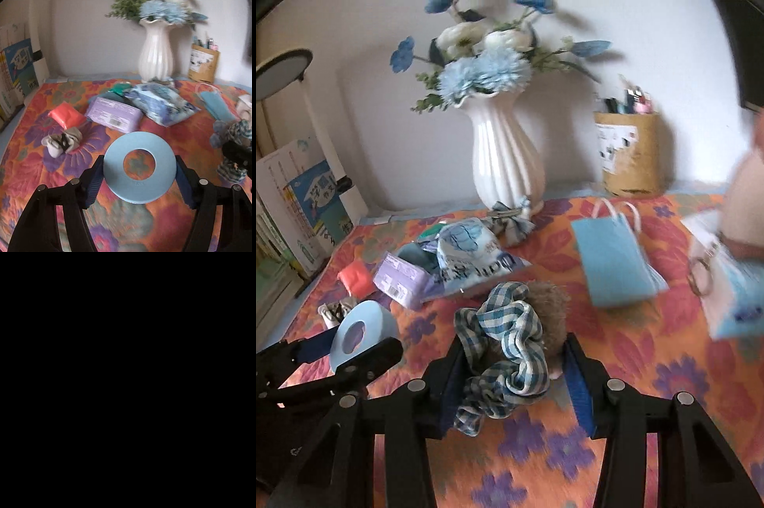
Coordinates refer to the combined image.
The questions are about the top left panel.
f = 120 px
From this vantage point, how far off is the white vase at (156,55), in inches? around 10 inches
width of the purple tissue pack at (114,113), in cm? around 4 centimeters
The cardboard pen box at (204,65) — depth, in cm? around 30 centimeters
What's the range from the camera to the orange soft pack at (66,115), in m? around 0.18 meters
